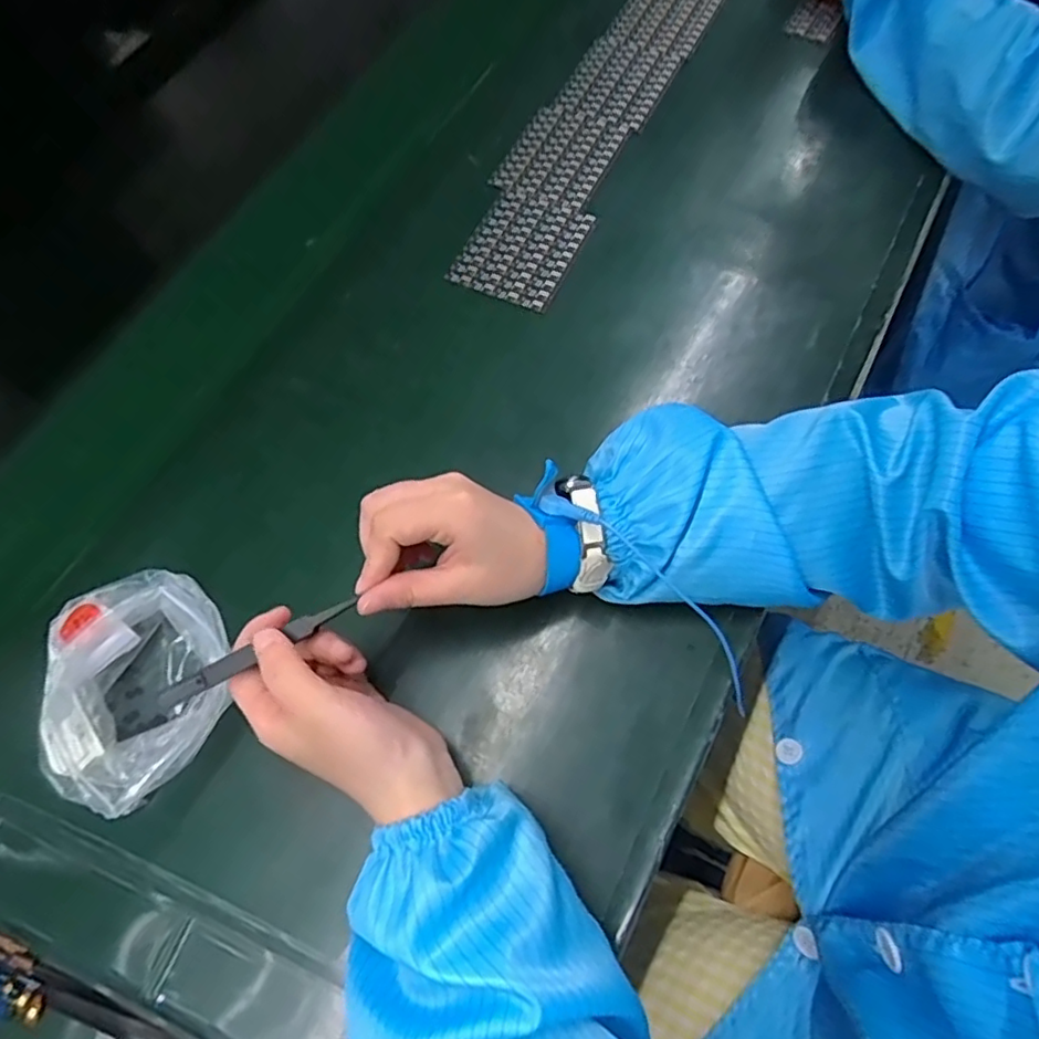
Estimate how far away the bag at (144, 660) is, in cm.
36.4
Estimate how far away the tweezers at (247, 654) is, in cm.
30.9
